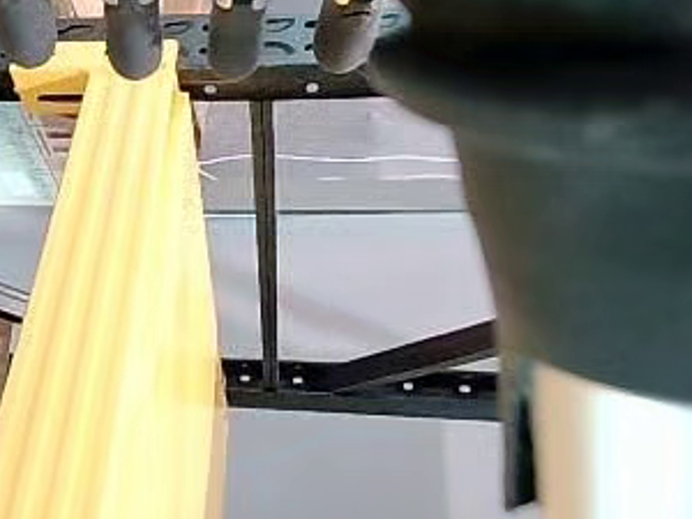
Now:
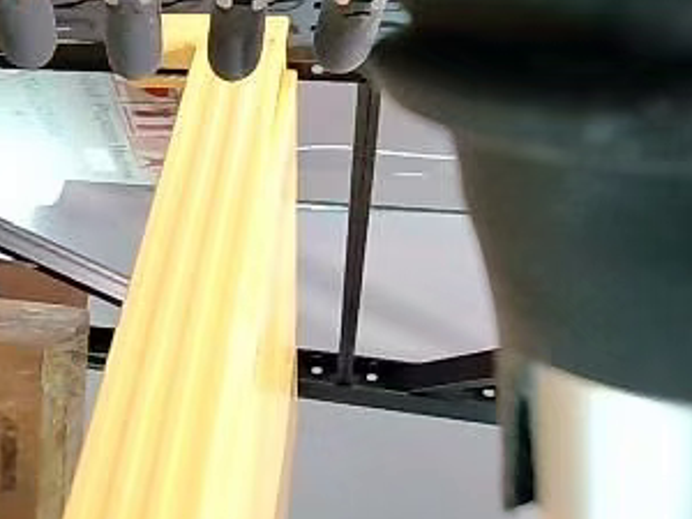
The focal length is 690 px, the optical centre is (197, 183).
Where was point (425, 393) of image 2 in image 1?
[348, 392]
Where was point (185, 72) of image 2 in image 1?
[80, 98]
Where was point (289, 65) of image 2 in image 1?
[181, 87]
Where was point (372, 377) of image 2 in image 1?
[297, 380]
